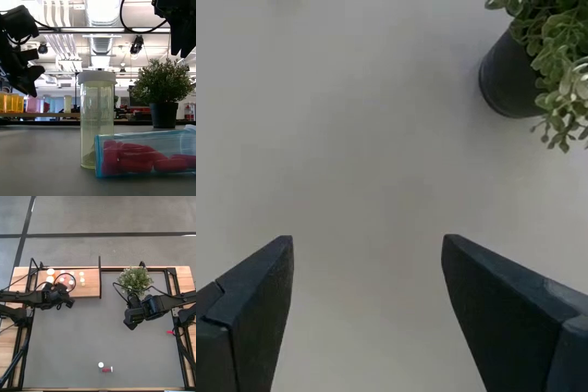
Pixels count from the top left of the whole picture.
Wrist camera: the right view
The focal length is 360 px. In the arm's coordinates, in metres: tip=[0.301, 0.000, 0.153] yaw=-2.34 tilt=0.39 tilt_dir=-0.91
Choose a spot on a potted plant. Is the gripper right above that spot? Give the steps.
Potted plant: pixel (585, 75)
Going straight down, the gripper lands at: (345, 225)
Error right in the picture ≈ 0.084 m
Error up in the picture ≈ 0.066 m
Picture right, in the arm's axes = (cos(yaw), sin(yaw)) = (cos(-2.34), sin(-2.34)) = (-0.696, -0.718)
Picture up, in the arm's axes = (-sin(yaw), cos(yaw)) = (0.718, -0.696)
Move = error right · picture right + error up · picture up = 0.084 · (-0.696, -0.718) + 0.066 · (0.718, -0.696) = (-0.011, -0.106) m
New position = tip + move = (0.301, 0.000) + (-0.011, -0.106) = (0.290, -0.106) m
Length of the move = √((-0.011)² + (-0.106)²) = 0.107 m
Lined up (within 0.02 m)? 0.107 ≥ 0.02, so no
